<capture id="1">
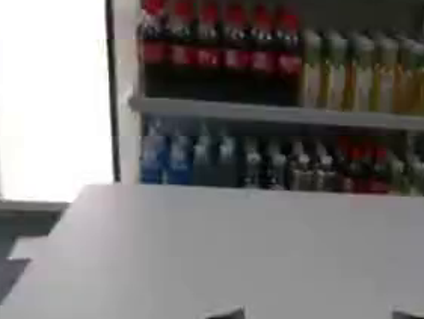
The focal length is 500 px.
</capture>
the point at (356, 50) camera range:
4.5 feet
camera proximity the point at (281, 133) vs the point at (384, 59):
the point at (384, 59)
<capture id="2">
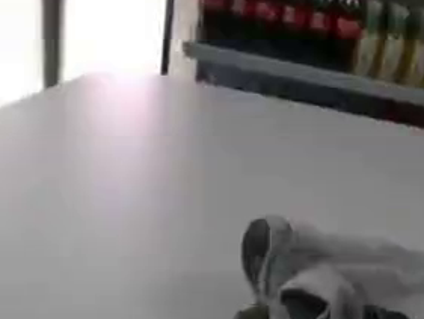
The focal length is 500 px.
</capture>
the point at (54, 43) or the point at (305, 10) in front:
the point at (305, 10)
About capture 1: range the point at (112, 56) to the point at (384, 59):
2.3 feet
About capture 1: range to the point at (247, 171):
4.7 feet
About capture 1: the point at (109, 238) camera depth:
1.8 feet
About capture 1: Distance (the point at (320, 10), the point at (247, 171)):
2.0 feet
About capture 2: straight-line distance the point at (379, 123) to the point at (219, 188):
0.9 feet
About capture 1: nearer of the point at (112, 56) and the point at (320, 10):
the point at (112, 56)
